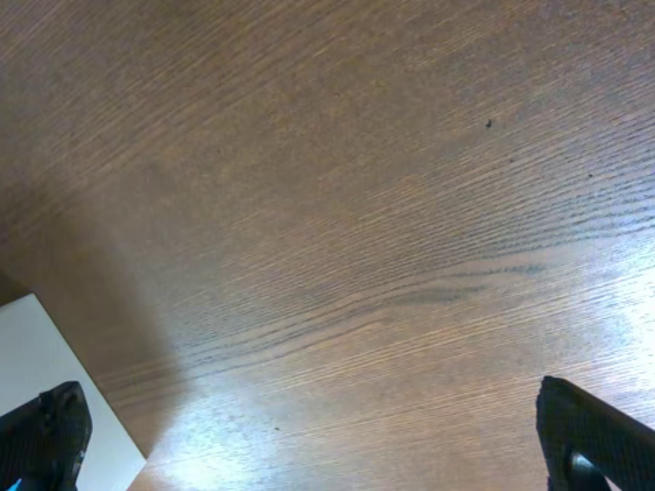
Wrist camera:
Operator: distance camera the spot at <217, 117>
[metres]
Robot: Looks like 0.273 m.
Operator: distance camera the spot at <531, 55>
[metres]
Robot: Looks like 0.228 m.
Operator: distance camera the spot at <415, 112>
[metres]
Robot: Looks like 0.249 m.
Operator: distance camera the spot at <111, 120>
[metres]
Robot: Looks like 0.287 m.
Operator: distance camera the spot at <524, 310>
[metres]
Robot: Looks like 0.278 m.
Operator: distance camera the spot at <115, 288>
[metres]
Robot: Looks like 0.339 m.
